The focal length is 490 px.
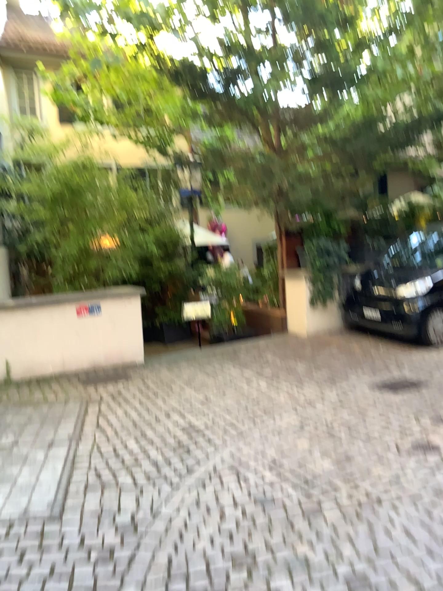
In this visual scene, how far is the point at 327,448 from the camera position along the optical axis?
3391 millimetres

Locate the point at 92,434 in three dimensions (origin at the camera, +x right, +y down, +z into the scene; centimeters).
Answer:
(-97, 110, 374)

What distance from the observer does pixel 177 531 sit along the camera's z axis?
2.50 m

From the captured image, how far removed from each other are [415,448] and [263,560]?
1.65m

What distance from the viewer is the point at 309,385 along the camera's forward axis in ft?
15.4

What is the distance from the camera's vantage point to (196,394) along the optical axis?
15.0ft

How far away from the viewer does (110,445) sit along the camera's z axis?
3.56 m

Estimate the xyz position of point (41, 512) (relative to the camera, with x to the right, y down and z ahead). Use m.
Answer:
(-0.98, 1.22, 2.69)

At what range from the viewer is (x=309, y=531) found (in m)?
2.44

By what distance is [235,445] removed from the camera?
3494mm

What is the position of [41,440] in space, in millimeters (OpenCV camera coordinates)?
(-1331, 1130, 3666)

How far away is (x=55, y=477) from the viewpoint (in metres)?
3.09

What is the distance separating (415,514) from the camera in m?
2.60

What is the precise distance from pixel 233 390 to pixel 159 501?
193 centimetres

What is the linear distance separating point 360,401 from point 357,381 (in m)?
0.57
